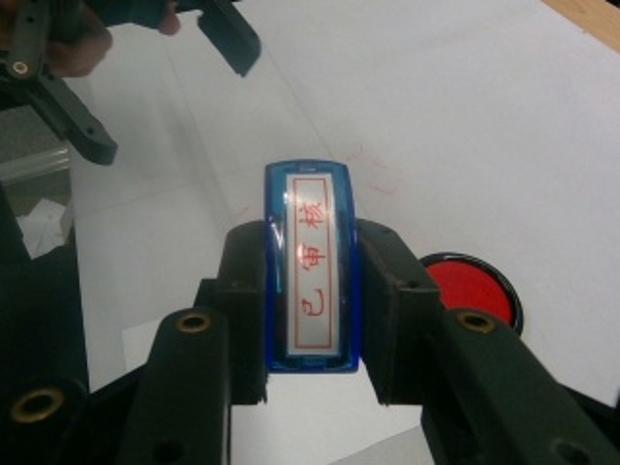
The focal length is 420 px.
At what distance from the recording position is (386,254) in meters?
0.089

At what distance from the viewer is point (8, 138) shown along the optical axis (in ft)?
4.026

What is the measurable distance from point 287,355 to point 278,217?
0.099 feet

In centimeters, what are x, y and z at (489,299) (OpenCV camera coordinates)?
(10.2, 3.9, 25.3)

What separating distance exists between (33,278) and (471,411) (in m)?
0.365

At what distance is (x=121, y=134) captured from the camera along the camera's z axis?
1.124 feet

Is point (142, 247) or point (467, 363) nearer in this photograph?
point (467, 363)

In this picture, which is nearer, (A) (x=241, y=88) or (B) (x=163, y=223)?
(B) (x=163, y=223)

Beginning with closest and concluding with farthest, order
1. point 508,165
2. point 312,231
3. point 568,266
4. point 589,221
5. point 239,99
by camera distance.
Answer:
1. point 312,231
2. point 568,266
3. point 589,221
4. point 508,165
5. point 239,99

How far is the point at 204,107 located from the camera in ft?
1.195

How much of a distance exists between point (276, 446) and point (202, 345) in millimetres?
176

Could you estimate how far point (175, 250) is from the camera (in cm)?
28.0

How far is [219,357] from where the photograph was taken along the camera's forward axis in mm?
62

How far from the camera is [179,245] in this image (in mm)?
283

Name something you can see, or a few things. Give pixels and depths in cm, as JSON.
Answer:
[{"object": "blue stamp", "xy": [310, 266], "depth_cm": 9.2}]

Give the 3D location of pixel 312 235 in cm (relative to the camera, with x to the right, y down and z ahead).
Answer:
(0.0, 0.1, 9.4)

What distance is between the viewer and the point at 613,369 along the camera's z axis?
0.804 feet

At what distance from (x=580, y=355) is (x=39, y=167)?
133.8 cm
